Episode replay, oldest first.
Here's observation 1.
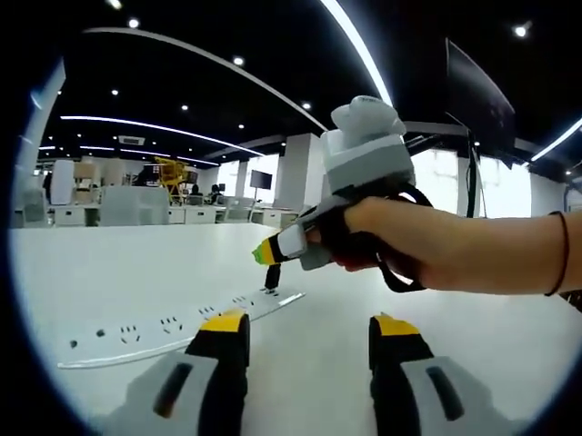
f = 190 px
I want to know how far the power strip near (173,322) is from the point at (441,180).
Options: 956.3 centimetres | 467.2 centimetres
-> 467.2 centimetres
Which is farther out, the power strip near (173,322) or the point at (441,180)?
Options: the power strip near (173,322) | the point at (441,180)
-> the point at (441,180)
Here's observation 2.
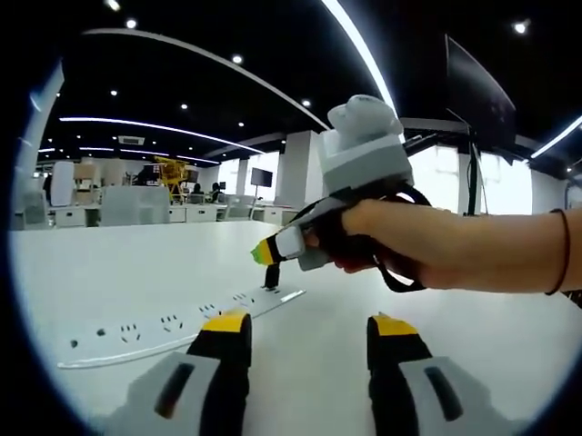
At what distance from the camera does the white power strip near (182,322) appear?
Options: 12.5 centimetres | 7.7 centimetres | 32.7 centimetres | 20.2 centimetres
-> 12.5 centimetres
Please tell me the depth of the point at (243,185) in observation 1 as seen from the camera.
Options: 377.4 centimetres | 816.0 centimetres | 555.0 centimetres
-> 555.0 centimetres
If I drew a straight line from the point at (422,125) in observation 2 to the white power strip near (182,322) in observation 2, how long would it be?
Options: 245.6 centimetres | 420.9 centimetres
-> 420.9 centimetres
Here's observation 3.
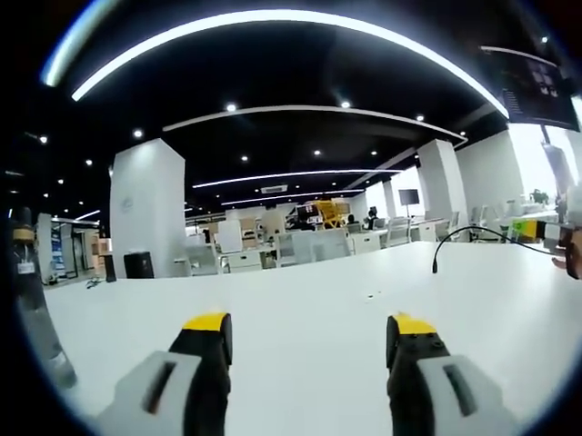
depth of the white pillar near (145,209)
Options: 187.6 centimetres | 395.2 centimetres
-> 187.6 centimetres
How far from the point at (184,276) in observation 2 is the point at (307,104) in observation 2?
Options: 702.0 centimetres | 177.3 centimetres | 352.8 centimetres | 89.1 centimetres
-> 352.8 centimetres
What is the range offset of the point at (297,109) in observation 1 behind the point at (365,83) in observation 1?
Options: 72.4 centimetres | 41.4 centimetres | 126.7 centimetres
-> 72.4 centimetres
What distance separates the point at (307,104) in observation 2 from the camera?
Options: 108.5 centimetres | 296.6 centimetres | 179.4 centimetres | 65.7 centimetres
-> 296.6 centimetres
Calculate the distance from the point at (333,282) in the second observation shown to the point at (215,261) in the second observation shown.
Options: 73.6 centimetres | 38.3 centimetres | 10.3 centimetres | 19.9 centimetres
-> 19.9 centimetres
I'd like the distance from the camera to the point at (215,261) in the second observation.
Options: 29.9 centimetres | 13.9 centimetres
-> 29.9 centimetres
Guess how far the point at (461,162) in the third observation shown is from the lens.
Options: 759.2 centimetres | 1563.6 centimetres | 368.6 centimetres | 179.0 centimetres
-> 368.6 centimetres
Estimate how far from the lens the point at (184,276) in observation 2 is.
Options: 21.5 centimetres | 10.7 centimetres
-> 21.5 centimetres
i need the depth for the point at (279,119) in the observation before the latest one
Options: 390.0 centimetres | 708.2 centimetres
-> 390.0 centimetres
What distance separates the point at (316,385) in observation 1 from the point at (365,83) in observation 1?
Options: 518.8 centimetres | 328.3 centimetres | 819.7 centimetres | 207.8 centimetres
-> 328.3 centimetres
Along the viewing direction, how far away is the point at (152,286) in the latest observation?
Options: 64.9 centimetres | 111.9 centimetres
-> 64.9 centimetres
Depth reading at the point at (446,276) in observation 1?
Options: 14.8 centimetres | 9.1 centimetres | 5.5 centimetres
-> 9.1 centimetres
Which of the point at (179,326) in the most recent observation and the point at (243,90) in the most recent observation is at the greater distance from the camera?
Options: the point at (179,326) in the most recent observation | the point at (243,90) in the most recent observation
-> the point at (243,90) in the most recent observation
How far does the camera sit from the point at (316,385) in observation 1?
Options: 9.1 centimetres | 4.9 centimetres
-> 9.1 centimetres
